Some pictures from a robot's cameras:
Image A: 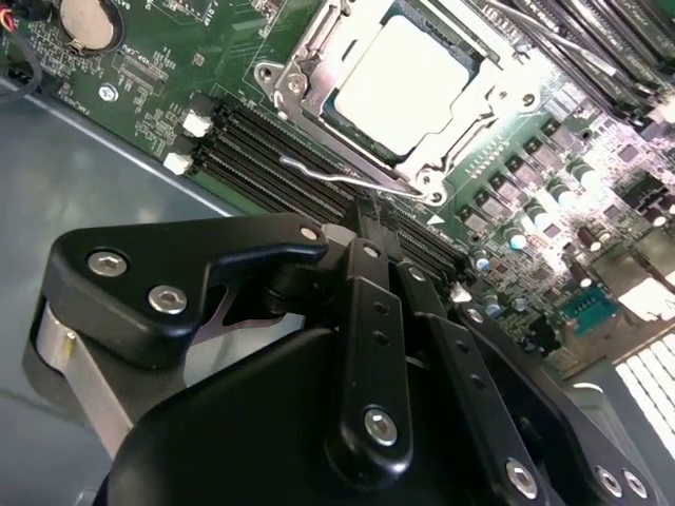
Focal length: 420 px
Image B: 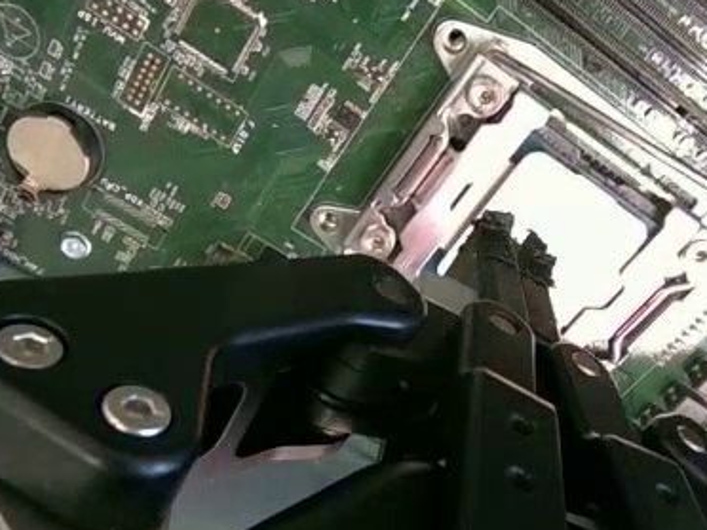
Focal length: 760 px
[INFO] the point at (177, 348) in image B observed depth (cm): 8.4
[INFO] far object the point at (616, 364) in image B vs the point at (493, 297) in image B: point at (616, 364) in image B
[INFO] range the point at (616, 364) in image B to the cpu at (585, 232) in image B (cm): 4.3
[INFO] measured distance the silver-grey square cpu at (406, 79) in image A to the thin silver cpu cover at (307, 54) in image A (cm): 4.0
